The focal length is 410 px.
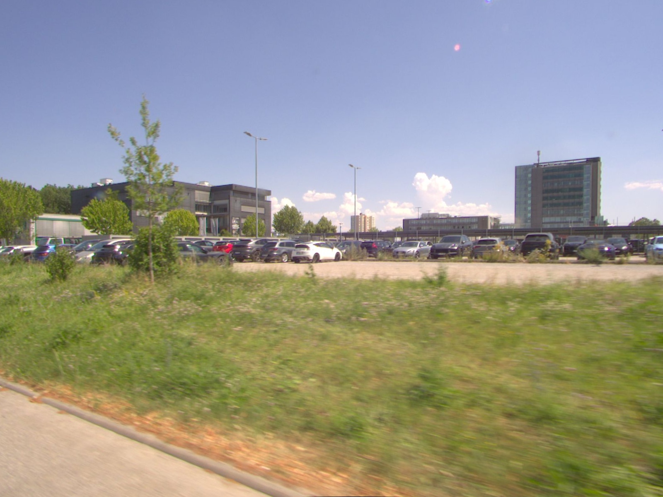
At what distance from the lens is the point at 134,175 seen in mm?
9697

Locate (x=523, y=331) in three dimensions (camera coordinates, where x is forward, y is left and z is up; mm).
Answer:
(5590, -2704, -1126)

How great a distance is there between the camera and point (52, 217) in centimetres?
7197

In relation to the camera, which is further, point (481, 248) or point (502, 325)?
point (481, 248)

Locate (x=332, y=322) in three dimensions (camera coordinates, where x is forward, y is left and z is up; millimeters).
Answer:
(6758, -31, -1187)

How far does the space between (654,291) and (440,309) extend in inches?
126

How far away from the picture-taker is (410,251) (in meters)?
28.3

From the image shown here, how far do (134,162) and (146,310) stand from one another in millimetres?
3823

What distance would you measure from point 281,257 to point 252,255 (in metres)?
2.61

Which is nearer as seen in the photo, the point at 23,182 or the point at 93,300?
the point at 93,300

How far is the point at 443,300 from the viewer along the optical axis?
725cm

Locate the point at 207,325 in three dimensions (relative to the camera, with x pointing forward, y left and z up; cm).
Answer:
(715, 214, -129)

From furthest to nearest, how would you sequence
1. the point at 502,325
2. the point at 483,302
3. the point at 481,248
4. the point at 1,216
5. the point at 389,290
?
the point at 1,216 → the point at 481,248 → the point at 389,290 → the point at 483,302 → the point at 502,325

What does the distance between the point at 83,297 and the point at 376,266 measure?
15154 mm

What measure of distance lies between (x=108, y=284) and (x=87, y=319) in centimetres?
399

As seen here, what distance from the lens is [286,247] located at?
90.9 ft

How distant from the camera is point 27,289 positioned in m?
12.9

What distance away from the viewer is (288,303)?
8444 millimetres

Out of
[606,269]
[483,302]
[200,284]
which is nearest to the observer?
[483,302]

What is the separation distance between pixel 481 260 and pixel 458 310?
18454 millimetres

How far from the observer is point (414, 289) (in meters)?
8.73

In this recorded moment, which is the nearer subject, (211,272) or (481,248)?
(211,272)

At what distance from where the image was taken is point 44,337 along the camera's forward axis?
593 centimetres
